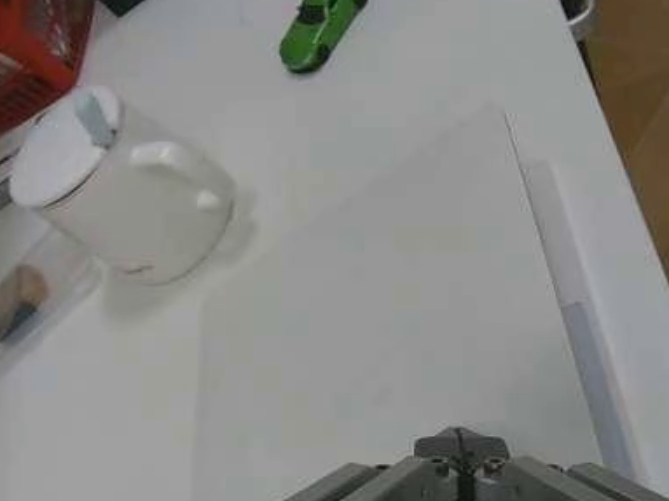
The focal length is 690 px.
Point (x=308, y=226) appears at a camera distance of 0.409 meters.
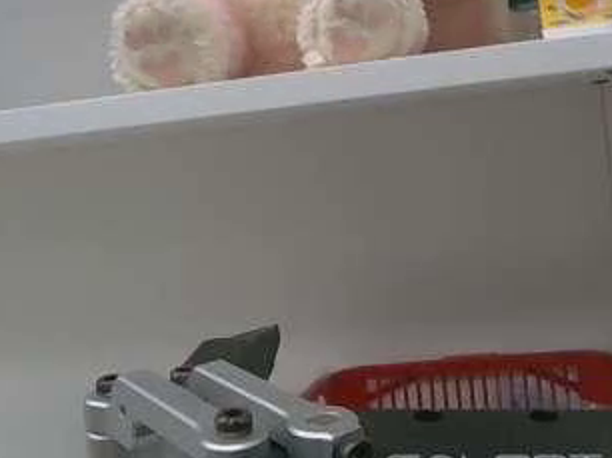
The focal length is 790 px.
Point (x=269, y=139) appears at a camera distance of 0.676 meters.
